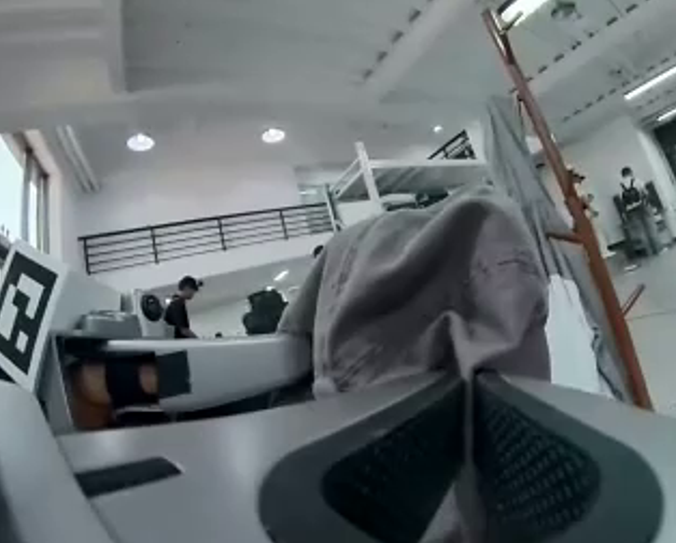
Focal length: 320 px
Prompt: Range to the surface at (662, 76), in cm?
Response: 217.7 cm.

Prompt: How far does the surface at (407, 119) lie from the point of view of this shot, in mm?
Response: 3085 mm.

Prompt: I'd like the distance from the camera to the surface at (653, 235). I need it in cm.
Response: 340.2 cm.

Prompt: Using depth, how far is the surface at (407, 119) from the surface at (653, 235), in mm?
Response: 4315 mm.

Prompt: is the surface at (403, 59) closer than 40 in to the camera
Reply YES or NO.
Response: NO.

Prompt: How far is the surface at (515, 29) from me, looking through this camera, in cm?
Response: 205.5 cm.

